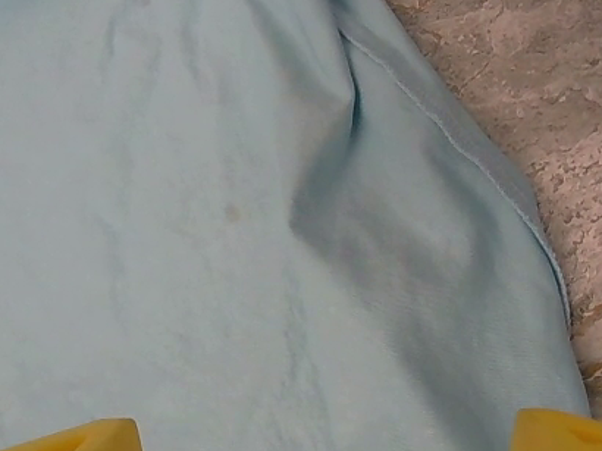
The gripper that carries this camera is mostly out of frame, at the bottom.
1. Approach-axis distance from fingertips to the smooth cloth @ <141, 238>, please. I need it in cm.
17 centimetres
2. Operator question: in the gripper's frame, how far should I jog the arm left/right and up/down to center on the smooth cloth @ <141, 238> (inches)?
left by 3 inches, down by 2 inches
